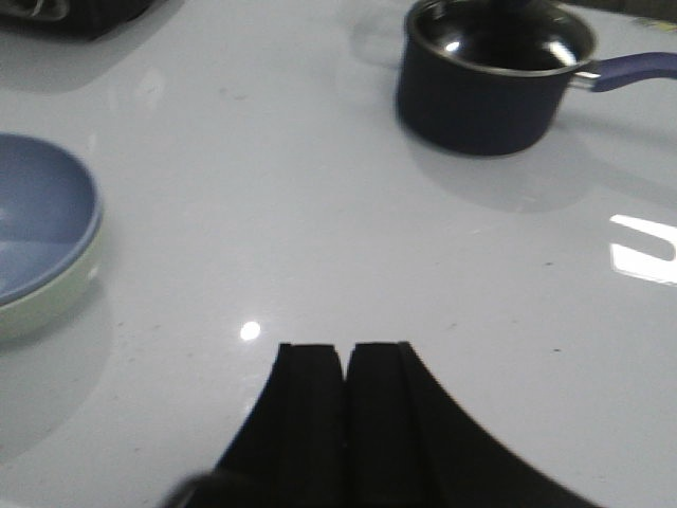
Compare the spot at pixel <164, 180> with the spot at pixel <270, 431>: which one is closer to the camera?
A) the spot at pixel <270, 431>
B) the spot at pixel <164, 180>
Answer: A
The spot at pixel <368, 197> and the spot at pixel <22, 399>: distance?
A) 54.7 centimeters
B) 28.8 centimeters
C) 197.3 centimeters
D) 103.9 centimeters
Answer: B
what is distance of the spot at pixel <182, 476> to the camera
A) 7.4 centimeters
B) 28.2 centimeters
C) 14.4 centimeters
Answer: B
